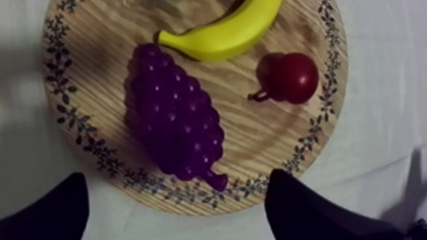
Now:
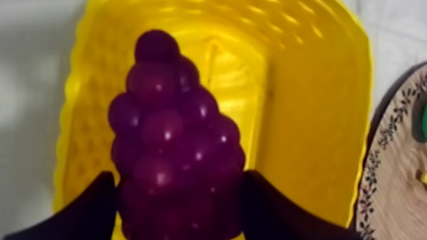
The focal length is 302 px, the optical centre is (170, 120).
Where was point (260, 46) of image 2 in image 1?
out of view
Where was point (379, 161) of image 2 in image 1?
[65, 28]
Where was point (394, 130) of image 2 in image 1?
out of view
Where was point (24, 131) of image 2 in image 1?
out of view
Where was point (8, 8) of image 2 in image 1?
out of view
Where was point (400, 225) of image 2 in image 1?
hidden
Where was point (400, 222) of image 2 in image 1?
hidden
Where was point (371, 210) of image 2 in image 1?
[71, 90]
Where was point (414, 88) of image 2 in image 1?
out of view
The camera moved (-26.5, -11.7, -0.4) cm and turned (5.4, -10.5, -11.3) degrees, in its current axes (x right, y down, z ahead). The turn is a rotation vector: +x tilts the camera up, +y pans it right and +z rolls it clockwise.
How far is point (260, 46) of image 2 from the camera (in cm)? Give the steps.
In image 1: out of view, so can't triangulate
Depth ≈ 27.4 cm
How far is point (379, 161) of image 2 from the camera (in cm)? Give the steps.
In image 1: (65, 28)
Lens distortion: too large to triangulate
Depth ≈ 27.4 cm
